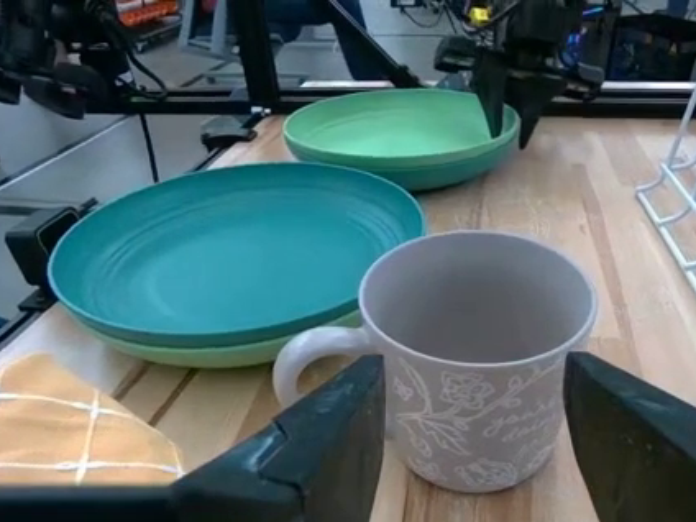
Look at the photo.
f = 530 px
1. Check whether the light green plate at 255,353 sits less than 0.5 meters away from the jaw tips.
Yes.
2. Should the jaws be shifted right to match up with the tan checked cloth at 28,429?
No.
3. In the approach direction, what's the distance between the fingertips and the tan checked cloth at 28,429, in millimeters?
Roughly 75 millimeters.
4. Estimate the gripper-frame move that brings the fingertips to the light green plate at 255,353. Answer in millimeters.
107 millimeters to the left, 82 millimeters down and 177 millimeters forward.
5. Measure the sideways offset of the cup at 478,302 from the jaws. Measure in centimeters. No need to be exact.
2 centimeters to the right.
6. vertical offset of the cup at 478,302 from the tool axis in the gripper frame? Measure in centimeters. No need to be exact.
5 centimeters down.
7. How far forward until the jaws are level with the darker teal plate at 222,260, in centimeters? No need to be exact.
Roughly 31 centimeters.
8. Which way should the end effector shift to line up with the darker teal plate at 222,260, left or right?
Left.
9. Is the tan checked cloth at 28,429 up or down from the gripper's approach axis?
Down.
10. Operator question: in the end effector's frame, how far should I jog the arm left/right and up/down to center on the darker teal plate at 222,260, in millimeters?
174 millimeters to the left and 69 millimeters down.
